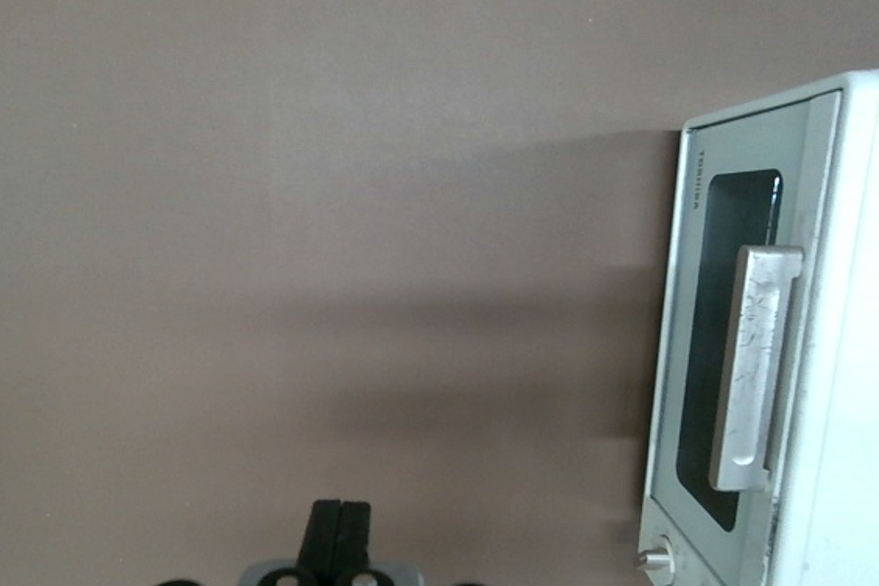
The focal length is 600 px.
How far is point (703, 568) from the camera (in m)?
0.398
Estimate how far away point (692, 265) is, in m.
0.435
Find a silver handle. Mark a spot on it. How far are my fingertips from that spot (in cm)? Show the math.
Where the fingertips would meet: at (349, 525), depth: about 15.5 cm
Silver handle: at (766, 267), depth: about 30.4 cm
Forward = object depth - fingertip depth = 30.4 - 15.5 = 14.9 cm
Right of the fingertips: about 20.3 cm
Down from the fingertips: about -8.0 cm
Straight-line distance = sqrt(forward^2 + right^2 + down^2) = sqrt(14.9^2 + 20.3^2 + (-8.0)^2) = 26.4 cm
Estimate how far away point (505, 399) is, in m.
0.519
